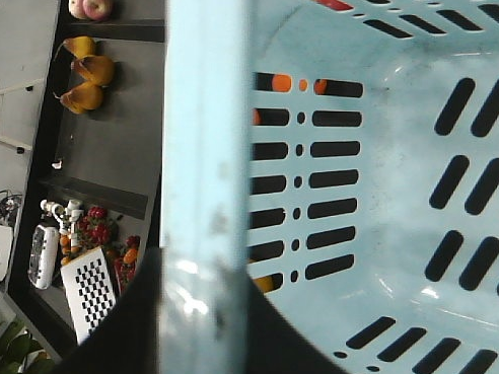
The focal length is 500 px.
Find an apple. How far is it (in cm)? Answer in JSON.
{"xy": [97, 3], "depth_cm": 129.4}
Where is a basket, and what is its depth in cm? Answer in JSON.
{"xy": [386, 204], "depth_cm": 30.1}
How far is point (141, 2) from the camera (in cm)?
122.0
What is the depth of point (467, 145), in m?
0.271
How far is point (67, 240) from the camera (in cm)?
130.4
